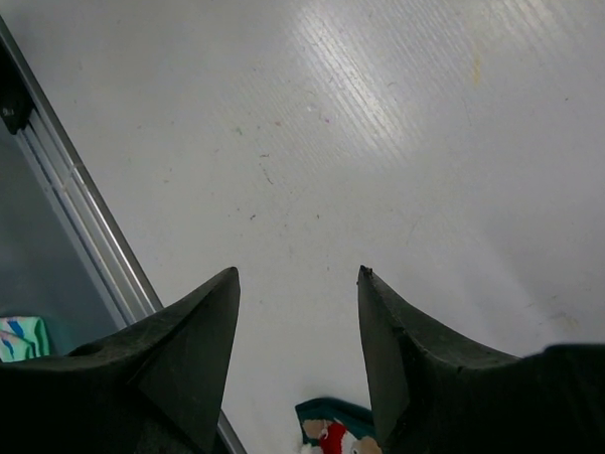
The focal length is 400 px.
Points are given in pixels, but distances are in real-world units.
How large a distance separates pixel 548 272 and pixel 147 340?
0.206m

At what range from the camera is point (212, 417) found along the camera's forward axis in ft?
0.370

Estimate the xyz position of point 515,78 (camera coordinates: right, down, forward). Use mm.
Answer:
(108, -75, 196)

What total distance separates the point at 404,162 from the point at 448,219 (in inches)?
1.71

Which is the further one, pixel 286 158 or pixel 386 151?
pixel 286 158

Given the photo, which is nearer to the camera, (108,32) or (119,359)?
(119,359)

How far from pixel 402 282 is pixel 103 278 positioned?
15.00 inches

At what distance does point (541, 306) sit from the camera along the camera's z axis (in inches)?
8.42

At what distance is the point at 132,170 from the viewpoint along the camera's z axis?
0.404 metres

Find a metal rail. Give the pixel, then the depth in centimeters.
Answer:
[71, 220], 49.6 centimeters

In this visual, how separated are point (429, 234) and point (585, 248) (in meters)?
0.080

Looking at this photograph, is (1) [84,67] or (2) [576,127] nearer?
(2) [576,127]

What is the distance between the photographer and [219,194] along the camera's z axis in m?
0.339

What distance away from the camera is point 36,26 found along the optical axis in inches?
17.38

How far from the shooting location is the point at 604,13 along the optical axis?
0.171m

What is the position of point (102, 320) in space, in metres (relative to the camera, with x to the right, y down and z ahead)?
(-0.260, 0.122, 0.516)

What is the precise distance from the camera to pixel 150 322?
0.095m

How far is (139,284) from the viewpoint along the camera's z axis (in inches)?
17.55
